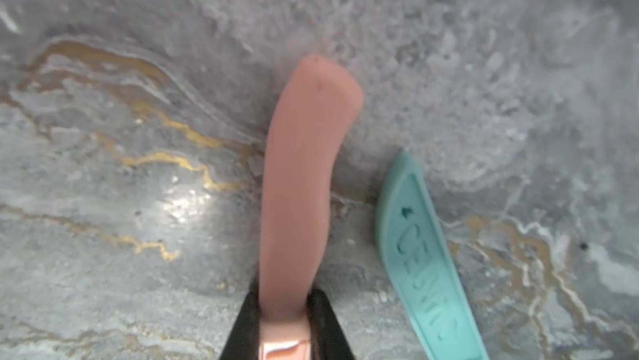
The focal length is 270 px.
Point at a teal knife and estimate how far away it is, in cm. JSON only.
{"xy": [429, 295], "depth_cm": 8.8}
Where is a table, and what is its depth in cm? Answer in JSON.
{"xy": [79, 176], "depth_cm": 7.5}
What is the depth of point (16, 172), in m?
0.074
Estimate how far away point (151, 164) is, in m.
0.074
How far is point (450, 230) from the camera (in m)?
0.084
